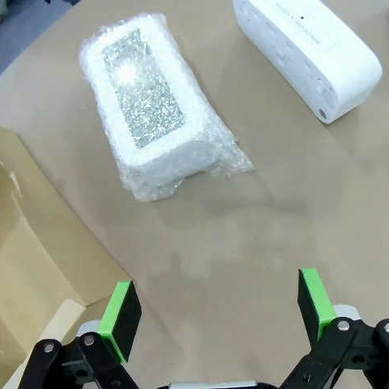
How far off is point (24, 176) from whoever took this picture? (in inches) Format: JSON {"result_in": 10}
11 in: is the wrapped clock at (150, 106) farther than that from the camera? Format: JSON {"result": false}
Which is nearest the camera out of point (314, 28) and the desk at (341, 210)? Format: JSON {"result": "point (314, 28)"}
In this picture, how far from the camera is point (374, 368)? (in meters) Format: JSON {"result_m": 0.08}
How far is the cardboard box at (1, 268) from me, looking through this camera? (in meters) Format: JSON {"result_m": 0.30}
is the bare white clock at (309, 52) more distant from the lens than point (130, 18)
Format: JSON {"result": false}
